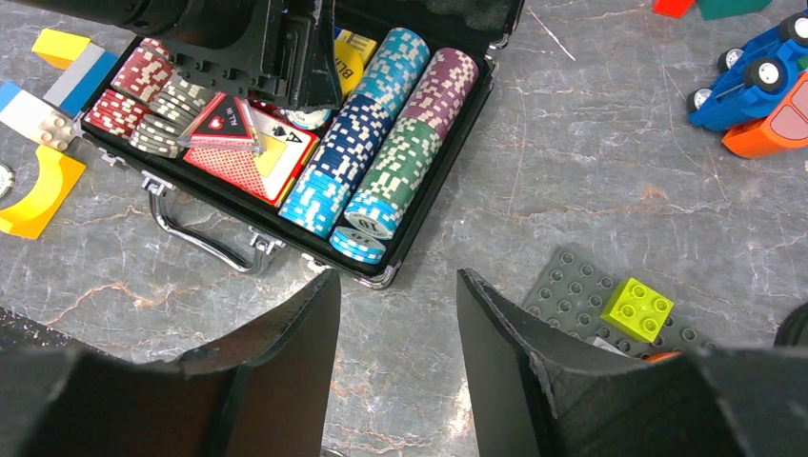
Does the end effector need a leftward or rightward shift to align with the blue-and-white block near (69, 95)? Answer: left
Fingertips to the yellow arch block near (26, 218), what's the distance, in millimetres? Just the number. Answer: 362
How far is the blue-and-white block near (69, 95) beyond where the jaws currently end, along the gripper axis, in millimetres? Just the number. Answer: 227
